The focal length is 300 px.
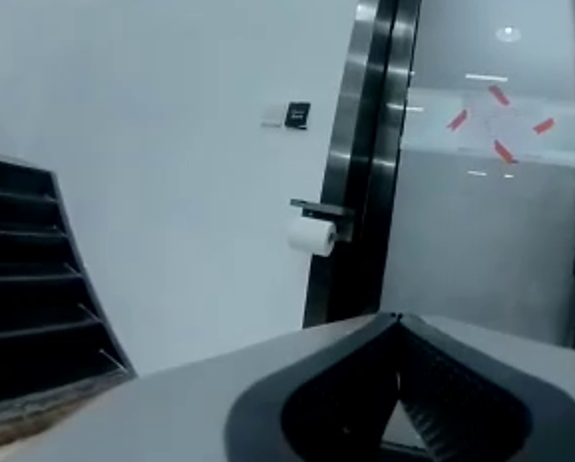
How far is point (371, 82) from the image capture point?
872mm

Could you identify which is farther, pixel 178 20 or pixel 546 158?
pixel 178 20

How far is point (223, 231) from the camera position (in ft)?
3.73

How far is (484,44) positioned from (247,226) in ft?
3.63

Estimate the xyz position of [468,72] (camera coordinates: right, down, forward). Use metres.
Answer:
(0.629, -0.567, 0.840)

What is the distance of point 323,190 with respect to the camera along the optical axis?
89.3 cm

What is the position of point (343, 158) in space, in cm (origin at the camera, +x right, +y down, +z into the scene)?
(15.7, -21.2, 86.0)

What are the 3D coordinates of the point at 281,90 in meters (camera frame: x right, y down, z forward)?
(-0.042, -0.491, 1.018)

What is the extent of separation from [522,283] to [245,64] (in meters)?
1.30

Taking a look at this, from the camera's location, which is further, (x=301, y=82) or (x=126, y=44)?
(x=126, y=44)

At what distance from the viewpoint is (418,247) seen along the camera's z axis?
964mm

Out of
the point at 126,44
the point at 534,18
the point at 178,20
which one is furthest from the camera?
the point at 126,44

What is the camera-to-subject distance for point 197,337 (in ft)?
4.00

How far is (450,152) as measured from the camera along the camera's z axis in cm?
89.3

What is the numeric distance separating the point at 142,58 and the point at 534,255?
78.13 inches

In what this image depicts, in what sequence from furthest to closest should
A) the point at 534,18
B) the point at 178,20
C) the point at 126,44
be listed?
the point at 126,44, the point at 178,20, the point at 534,18

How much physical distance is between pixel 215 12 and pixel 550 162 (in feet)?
5.05

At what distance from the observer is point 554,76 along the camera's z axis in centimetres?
67.6

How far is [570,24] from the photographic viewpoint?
24.06 inches

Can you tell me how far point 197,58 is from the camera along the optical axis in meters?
1.24

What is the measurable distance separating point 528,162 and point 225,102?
3.761 ft

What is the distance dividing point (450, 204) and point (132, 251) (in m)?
1.35
